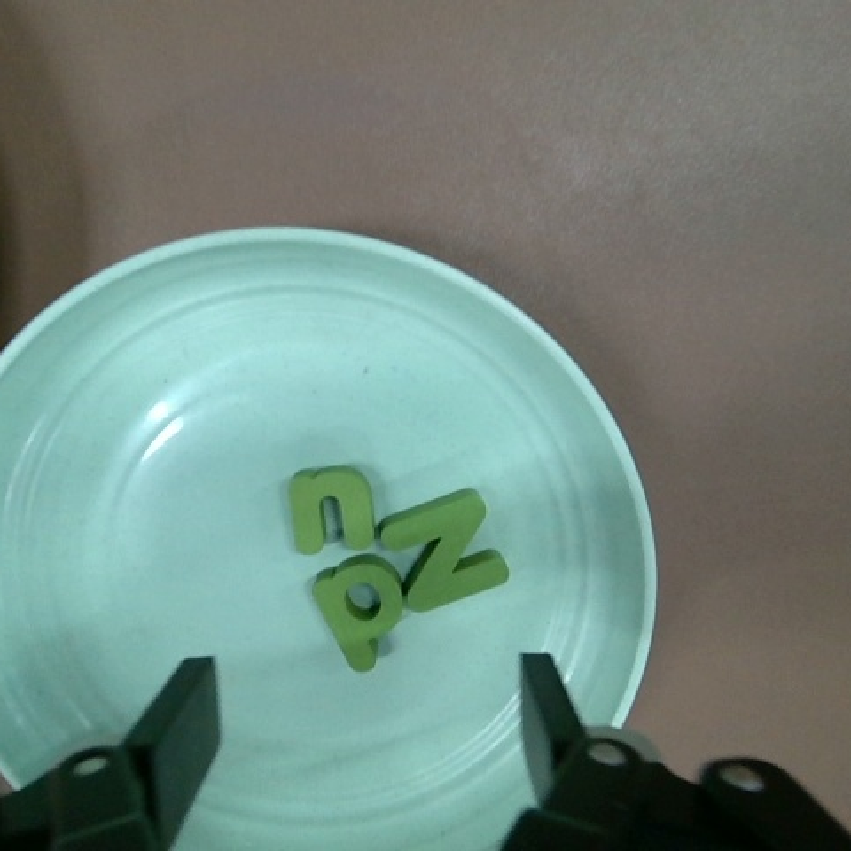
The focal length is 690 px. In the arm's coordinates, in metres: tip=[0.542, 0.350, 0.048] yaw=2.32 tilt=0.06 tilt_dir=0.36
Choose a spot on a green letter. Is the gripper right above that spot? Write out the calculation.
Green letter: at (442, 577)
Going straight down, the gripper lands at: (378, 608)
Gap right in the picture ≈ 0.019 m
Gap up in the picture ≈ 0.010 m
Picture right, in the arm's axes = (cos(yaw), sin(yaw)) = (cos(2.32), sin(2.32)) = (-0.681, 0.732)
Picture up, in the arm's axes = (-sin(yaw), cos(yaw)) = (-0.732, -0.681)
Move = gap right * picture right + gap up * picture up = 0.019 * (-0.681, 0.732) + 0.010 * (-0.732, -0.681) = (-0.020, 0.007) m
Goal = tip + move = (0.542, 0.350) + (-0.020, 0.007) = (0.522, 0.357) m
Distance to move = sqrt((-0.020)^2 + 0.007^2) = 0.021 m
Lined up (within 0.02 m)? 0.021 >= 0.02, so no
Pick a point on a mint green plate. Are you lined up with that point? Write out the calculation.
Mint green plate: at (112, 522)
Going straight down, the gripper lands at: (378, 608)
Gap right in the picture ≈ -0.079 m
Gap up in the picture ≈ 0.025 m
Picture right, in the arm's axes = (cos(yaw), sin(yaw)) = (cos(2.32), sin(2.32)) = (-0.681, 0.732)
Picture up, in the arm's axes = (-sin(yaw), cos(yaw)) = (-0.732, -0.681)
Move = gap right * picture right + gap up * picture up = -0.079 * (-0.681, 0.732) + 0.025 * (-0.732, -0.681) = (0.035, -0.075) m
Goal = tip + move = (0.542, 0.350) + (0.035, -0.075) = (0.577, 0.275) m
Distance to move = sqrt(0.035^2 + (-0.075)^2) = 0.083 m
Lined up (within 0.02 m)? 0.083 >= 0.02, so no
